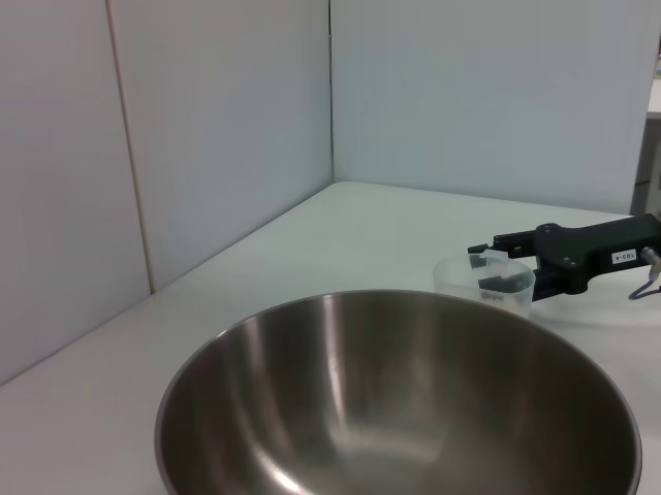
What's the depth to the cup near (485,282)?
Close to 48.9 cm.

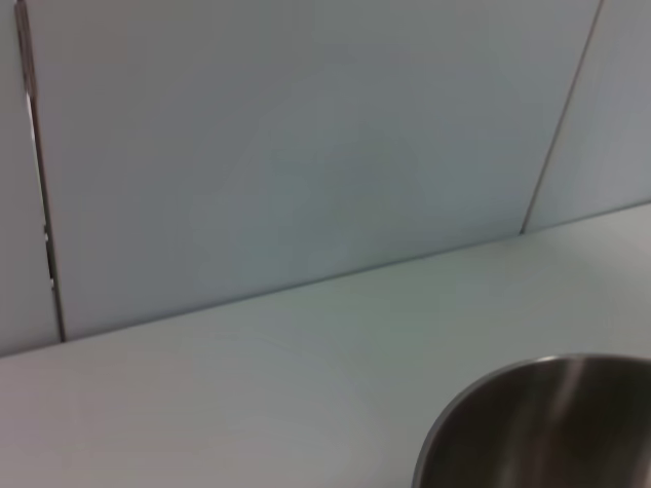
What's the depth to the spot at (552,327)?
Close to 45.7 cm.

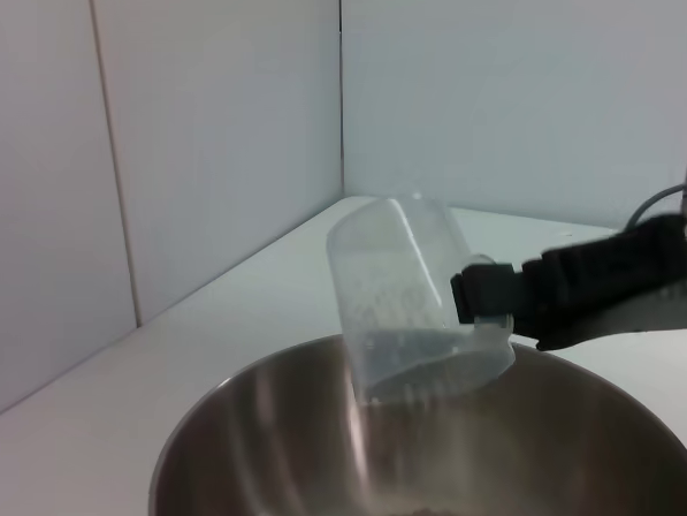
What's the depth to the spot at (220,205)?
Close to 65.3 cm.

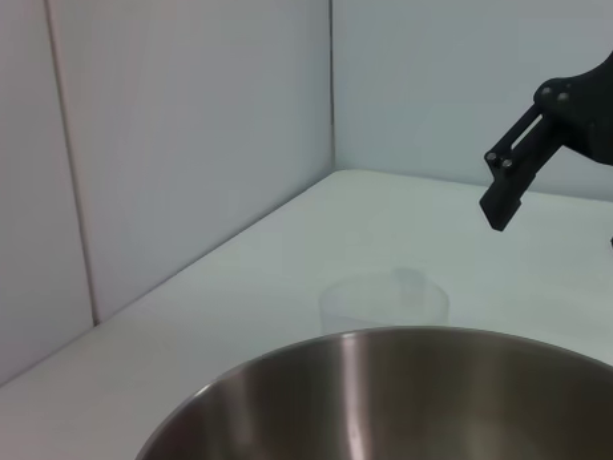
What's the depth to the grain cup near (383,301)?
Close to 59.2 cm.

